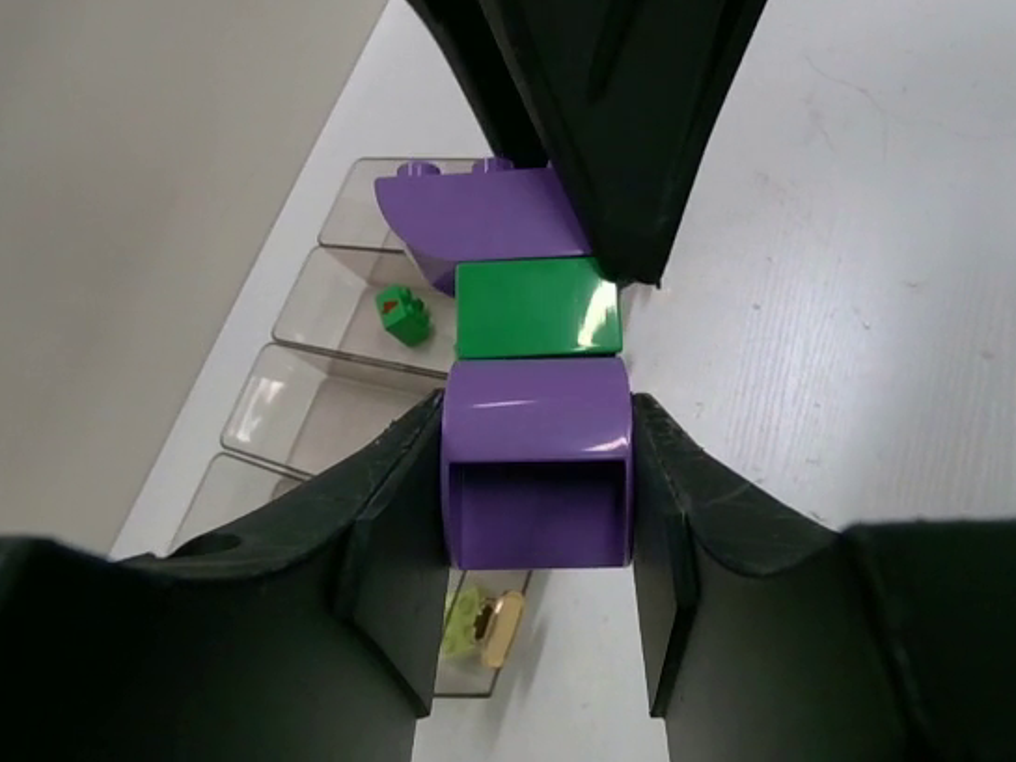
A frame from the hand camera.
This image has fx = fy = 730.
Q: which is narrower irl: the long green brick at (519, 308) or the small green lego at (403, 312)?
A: the long green brick
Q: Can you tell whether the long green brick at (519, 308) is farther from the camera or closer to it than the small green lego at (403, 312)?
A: closer
